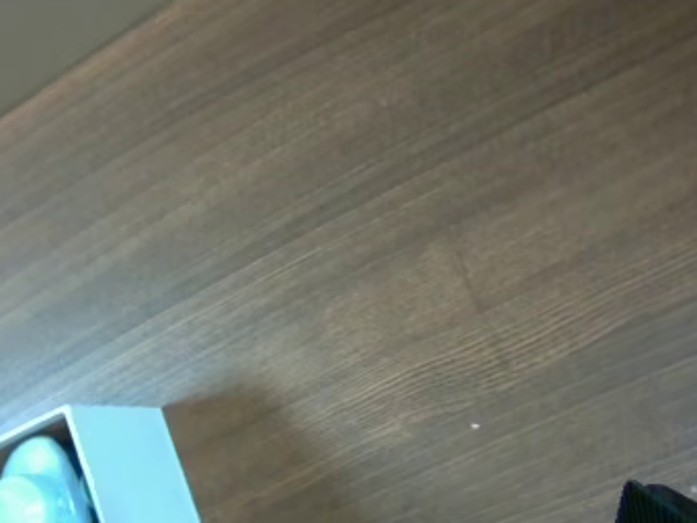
**Question:** please estimate depth for pixel (534, 437)
Use mm.
**Answer:** ~394 mm

**Question:** what depth is pixel (134, 396) at
Use mm.
**Answer:** ~463 mm

**Question:** Guess how far pixel (249, 405) is from the lens. Use mm.
**Answer:** ~441 mm

**Question:** 200 mm — is pixel (534, 156) closer than that to the camera?
**Answer:** no

**Question:** I'd like to know the distance between pixel (534, 156) and pixel (249, 405). Use mm.
**Answer:** ~246 mm

**Question:** Please report the distance between the lens and pixel (630, 302). Use mm.
**Answer:** ~397 mm

**Question:** I want to know how far pixel (339, 325) is from the camera. Use mm.
**Answer:** ~437 mm

